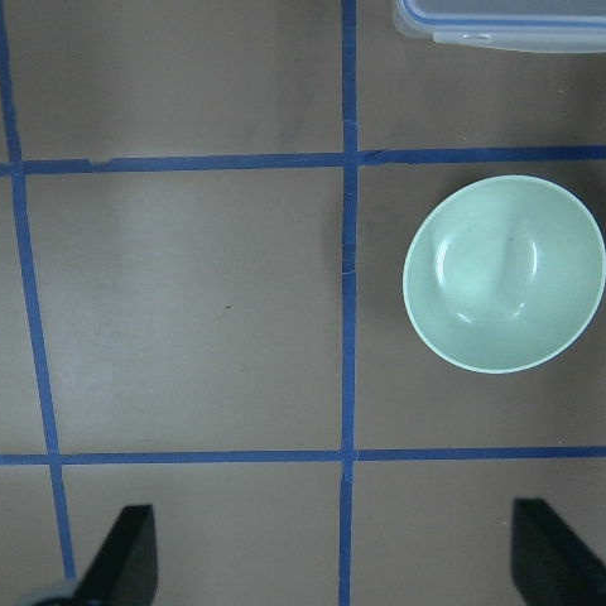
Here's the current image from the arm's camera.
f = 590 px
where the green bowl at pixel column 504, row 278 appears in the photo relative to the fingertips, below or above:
Above.
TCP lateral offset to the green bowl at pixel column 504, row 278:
Right 15.2 centimetres.
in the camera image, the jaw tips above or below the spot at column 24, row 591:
Above.
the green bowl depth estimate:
44.5 centimetres.
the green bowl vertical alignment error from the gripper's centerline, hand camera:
Up 4.5 centimetres.
